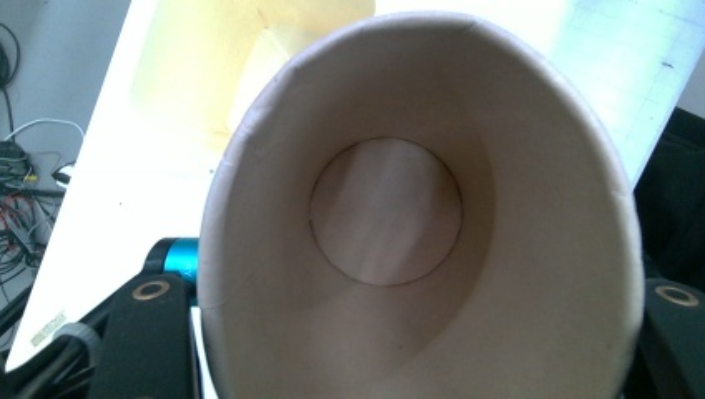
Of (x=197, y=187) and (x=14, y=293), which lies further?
(x=14, y=293)

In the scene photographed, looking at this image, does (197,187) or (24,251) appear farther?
(24,251)

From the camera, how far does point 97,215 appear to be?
0.434 m

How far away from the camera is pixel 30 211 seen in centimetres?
116.7

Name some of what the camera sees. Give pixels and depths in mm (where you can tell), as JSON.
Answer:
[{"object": "cup", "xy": [416, 218]}, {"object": "bin", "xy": [221, 70], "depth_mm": 358}]

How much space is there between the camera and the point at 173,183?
415 millimetres

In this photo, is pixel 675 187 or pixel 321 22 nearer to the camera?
pixel 321 22

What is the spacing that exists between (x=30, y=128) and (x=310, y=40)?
1273 mm

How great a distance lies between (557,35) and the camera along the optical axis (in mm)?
355

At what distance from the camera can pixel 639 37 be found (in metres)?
0.346

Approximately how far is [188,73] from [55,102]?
3.897ft

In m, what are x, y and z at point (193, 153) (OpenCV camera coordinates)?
(-0.182, -0.052, 0.411)

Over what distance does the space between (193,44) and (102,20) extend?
112.4 centimetres

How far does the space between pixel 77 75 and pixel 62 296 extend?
1.005 metres

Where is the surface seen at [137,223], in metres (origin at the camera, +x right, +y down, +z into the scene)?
(-0.254, 0.028, 0.423)

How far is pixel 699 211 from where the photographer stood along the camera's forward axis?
0.432 meters

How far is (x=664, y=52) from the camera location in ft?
1.130

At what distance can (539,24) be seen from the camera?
357 mm
